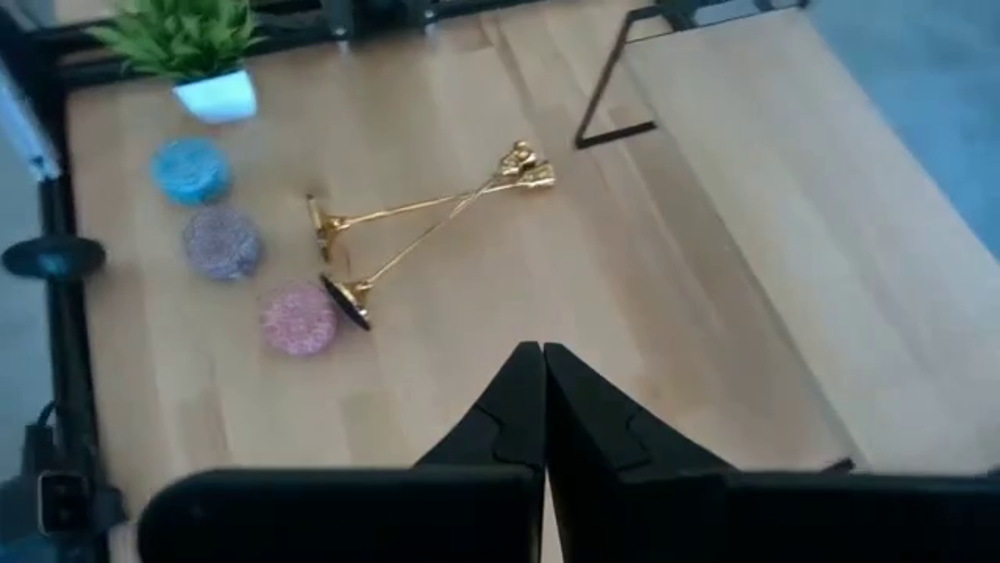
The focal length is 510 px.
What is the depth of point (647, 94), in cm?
42.7
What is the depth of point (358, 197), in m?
0.526
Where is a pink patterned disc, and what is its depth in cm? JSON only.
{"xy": [297, 311], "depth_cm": 43.3}
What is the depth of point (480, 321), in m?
0.488
